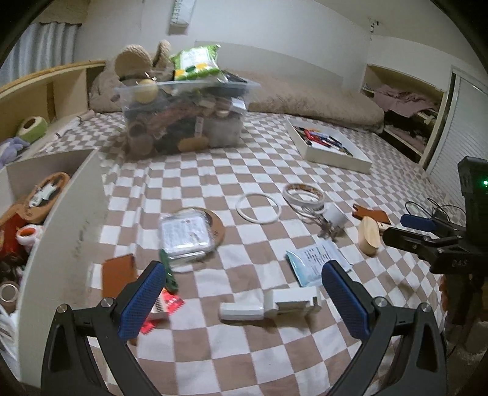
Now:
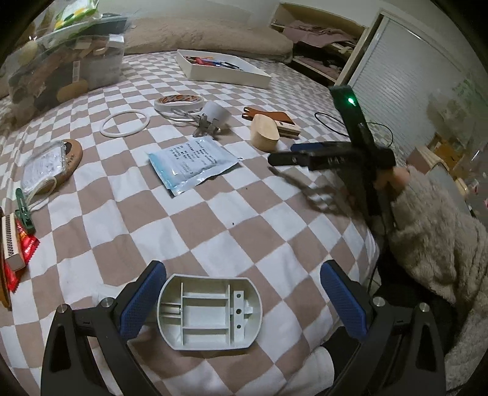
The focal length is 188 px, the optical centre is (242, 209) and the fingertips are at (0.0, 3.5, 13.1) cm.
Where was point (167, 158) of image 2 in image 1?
[302, 259]
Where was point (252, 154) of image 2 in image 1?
[359, 258]
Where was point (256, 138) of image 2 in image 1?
[363, 243]
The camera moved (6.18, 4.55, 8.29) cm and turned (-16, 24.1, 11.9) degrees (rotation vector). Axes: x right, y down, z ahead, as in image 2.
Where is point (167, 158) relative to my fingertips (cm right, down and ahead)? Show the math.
Same point in image 1: (302, 259)
Lens distortion: too large to triangulate
Depth by eye ~ 19.0 cm
Right of the camera ~ -8.2 cm
Down from the camera ~ -5.6 cm
From the fingertips = (right, down, depth) - fingertips = (-8.2, -5.6, 19.0) - (0.0, 3.5, 13.1) = (-8.2, -9.1, 5.9) cm
Would closing now pinch that exact spot? no
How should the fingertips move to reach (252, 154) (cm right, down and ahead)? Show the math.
Same point in image 1: (359, 258)
Lens distortion: too large to triangulate
Depth by eye ~ 25.4 cm
Right of the camera ~ 1.4 cm
Down from the camera ~ -7.6 cm
From the fingertips = (right, down, depth) - fingertips = (1.4, -7.6, 25.4) - (0.0, 3.5, 13.1) = (1.4, -11.1, 12.3) cm
Would closing now pinch that exact spot? no
